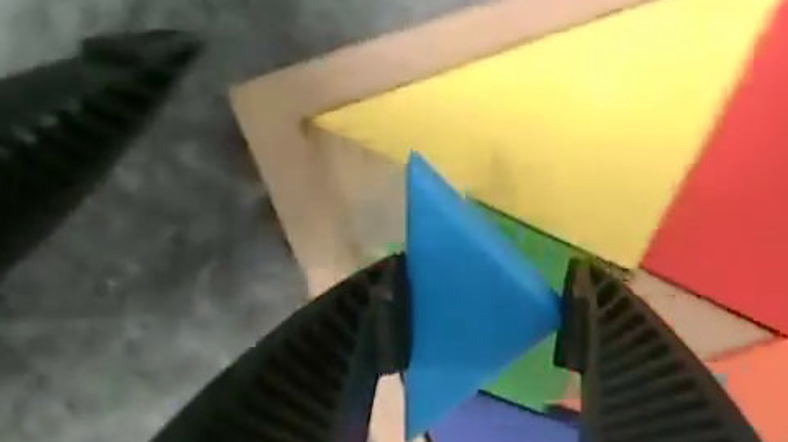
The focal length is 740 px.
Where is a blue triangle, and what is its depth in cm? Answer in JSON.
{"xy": [485, 306], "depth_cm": 12.1}
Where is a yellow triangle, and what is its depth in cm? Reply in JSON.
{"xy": [575, 130], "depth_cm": 14.5}
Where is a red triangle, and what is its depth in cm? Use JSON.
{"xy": [765, 233], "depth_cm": 15.1}
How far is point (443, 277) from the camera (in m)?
0.122
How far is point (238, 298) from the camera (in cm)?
15.7
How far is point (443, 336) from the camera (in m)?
0.124
